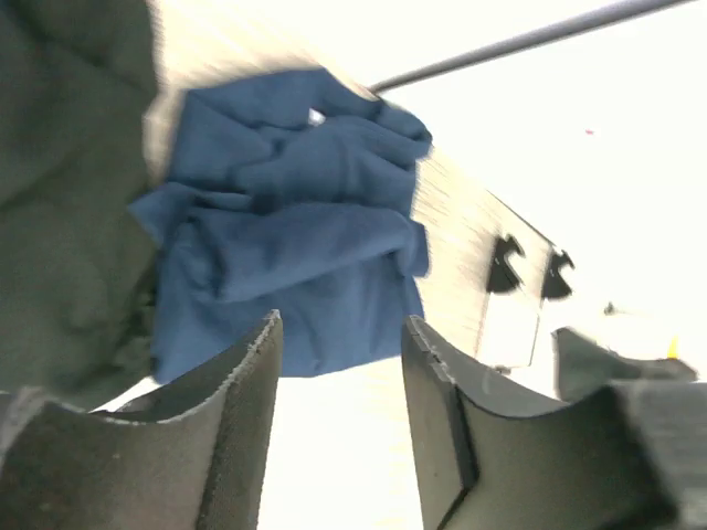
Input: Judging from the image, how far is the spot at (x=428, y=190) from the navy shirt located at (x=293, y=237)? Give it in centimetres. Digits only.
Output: 21.5
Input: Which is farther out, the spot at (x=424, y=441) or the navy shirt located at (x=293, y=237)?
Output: navy shirt located at (x=293, y=237)
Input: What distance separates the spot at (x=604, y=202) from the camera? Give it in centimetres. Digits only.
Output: 42.4
